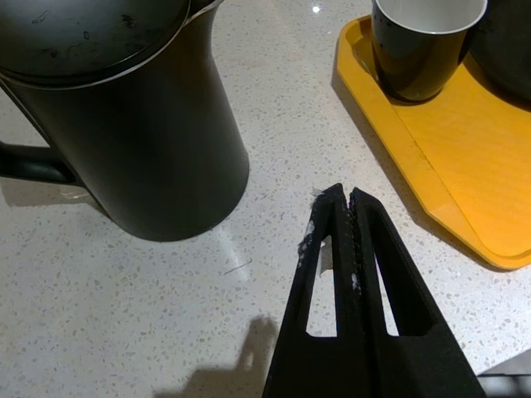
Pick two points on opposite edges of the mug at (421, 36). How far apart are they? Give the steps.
Actual size ~ 7.8 cm
Opposite edges: (372, 36), (466, 36)
Size in pixels = 466 - 372 = 94 px
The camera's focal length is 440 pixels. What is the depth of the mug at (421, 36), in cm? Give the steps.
Depth = focal length * actual size / size in pixels = 440 * 7.8 / 94 = 36.5 cm
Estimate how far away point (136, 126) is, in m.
0.253
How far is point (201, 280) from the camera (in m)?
0.356
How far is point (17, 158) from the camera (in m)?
0.325
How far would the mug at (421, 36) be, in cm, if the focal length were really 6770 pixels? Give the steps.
Depth = focal length * actual size / size in pixels = 6770 * 7.8 / 94 = 561.8 cm
